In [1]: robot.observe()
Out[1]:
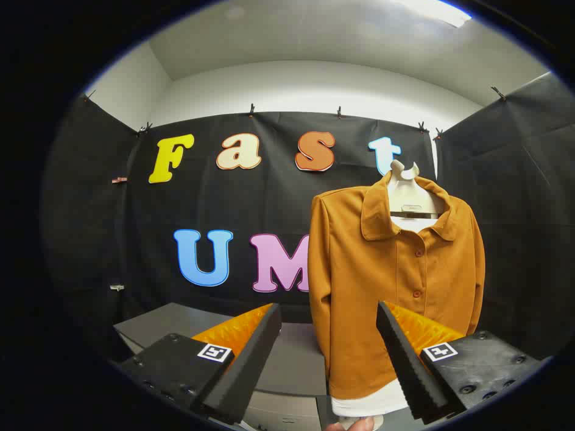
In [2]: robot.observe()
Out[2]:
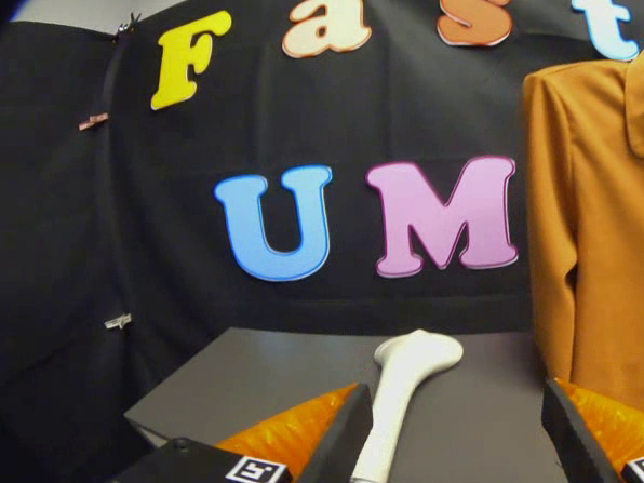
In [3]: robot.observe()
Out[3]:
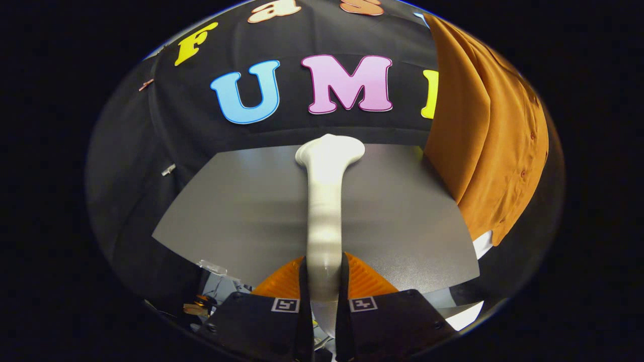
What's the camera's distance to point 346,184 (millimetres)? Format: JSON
{"result_mm": 261}
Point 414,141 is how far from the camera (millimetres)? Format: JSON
{"result_mm": 734}
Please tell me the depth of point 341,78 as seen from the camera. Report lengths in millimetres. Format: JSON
{"result_mm": 521}
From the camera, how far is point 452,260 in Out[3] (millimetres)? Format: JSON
{"result_mm": 139}
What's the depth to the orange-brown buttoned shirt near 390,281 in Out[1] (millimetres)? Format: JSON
{"result_mm": 348}
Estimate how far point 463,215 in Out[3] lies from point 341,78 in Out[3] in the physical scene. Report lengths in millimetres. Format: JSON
{"result_mm": 668}
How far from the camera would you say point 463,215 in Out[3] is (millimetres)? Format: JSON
{"result_mm": 225}
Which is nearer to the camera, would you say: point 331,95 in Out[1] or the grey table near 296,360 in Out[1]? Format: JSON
{"result": "grey table near 296,360 in Out[1]"}
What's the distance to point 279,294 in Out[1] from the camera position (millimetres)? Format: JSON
{"result_mm": 908}
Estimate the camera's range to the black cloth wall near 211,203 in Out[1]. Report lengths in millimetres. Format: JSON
{"result_mm": 970}
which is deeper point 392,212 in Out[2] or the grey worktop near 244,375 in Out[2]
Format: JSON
{"result": "point 392,212 in Out[2]"}
